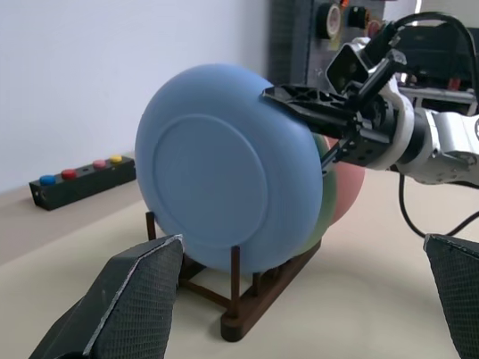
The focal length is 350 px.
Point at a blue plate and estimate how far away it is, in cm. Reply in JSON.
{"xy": [229, 169], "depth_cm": 25.0}
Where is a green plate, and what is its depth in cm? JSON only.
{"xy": [318, 137], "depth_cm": 27.1}
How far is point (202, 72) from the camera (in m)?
0.247
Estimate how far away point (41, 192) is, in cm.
47.7
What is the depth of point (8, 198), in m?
0.525
